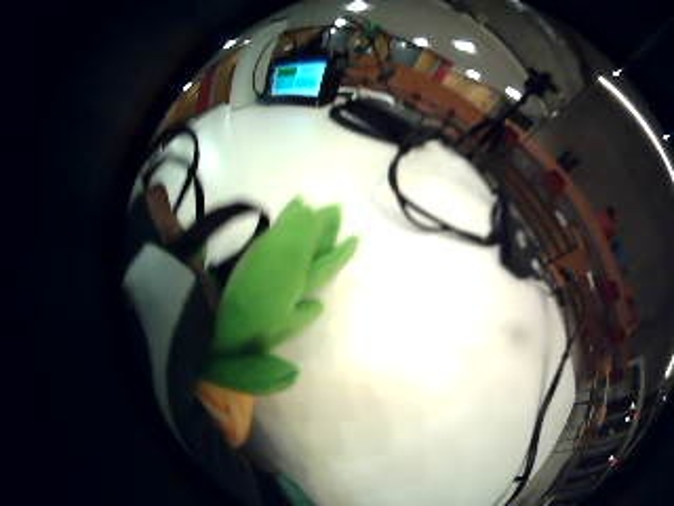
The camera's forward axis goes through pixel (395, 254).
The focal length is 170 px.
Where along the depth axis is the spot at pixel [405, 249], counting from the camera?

The camera is 6.0 in from the spot at pixel [405, 249].

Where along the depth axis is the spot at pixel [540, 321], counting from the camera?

The camera is 7.4 in from the spot at pixel [540, 321].

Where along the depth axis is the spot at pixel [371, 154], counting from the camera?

The camera is 8.6 in from the spot at pixel [371, 154].

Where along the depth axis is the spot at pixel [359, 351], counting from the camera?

The camera is 3.9 in from the spot at pixel [359, 351].

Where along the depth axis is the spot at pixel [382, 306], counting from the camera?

The camera is 4.7 in from the spot at pixel [382, 306].

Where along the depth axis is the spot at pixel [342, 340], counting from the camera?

The camera is 3.9 in from the spot at pixel [342, 340].

